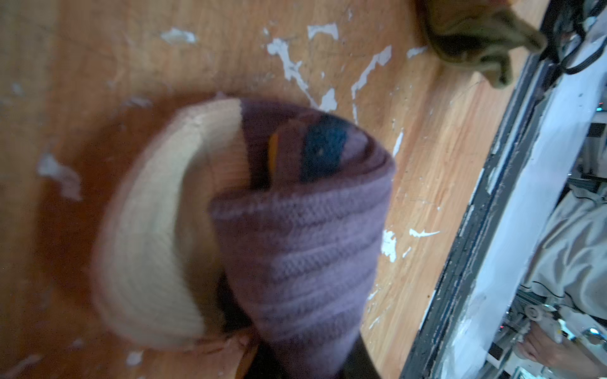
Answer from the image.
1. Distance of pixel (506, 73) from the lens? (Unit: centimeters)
12.3 cm
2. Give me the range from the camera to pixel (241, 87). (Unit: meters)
0.073 m
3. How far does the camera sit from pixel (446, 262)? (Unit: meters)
0.229 m
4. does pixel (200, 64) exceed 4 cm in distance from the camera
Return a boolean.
True
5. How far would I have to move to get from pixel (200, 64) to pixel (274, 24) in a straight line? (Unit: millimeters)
29 mm
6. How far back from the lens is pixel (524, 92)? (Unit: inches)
8.5 in
